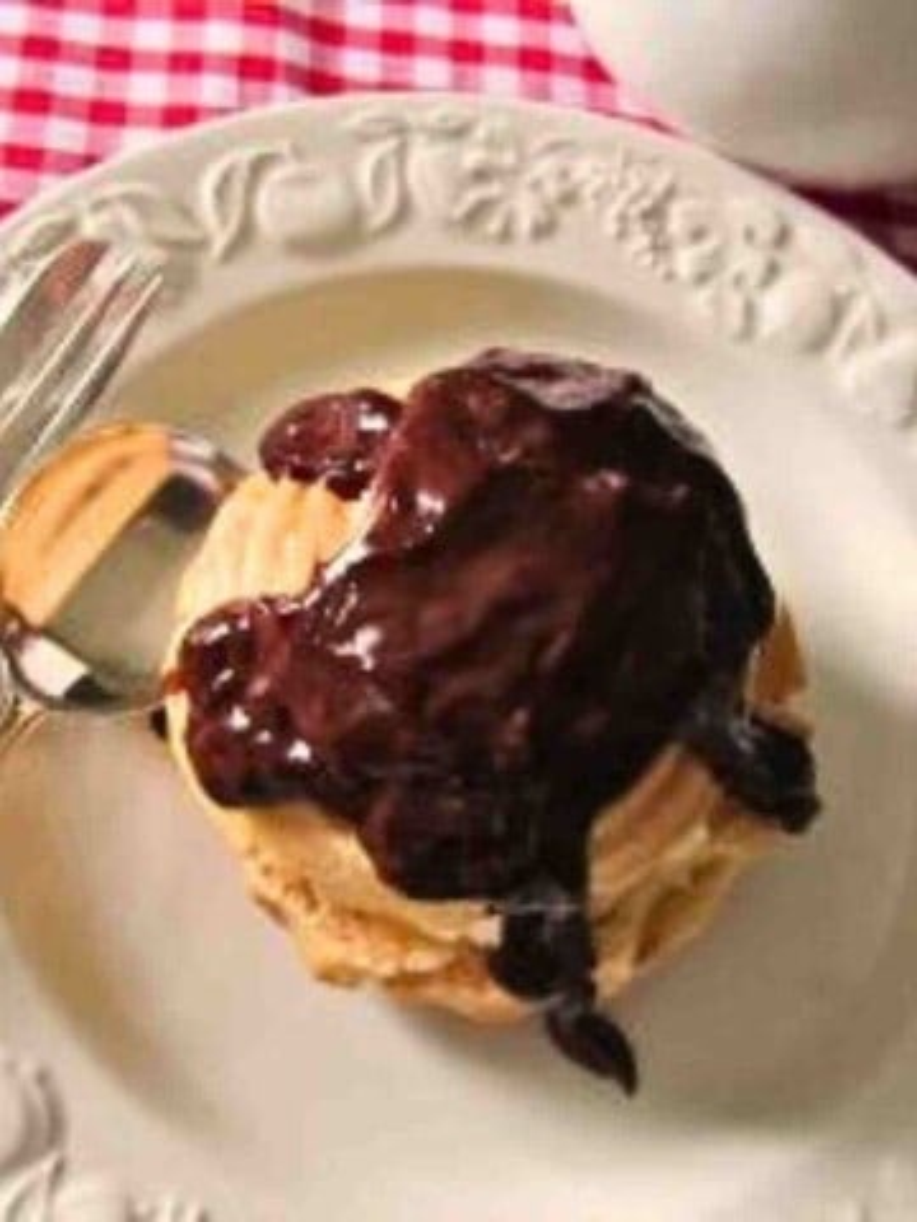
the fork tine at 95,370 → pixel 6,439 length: 18mm
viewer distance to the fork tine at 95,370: 751mm
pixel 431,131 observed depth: 777mm
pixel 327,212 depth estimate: 766mm
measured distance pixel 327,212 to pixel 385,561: 110mm
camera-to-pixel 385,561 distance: 673mm
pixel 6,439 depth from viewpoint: 749mm
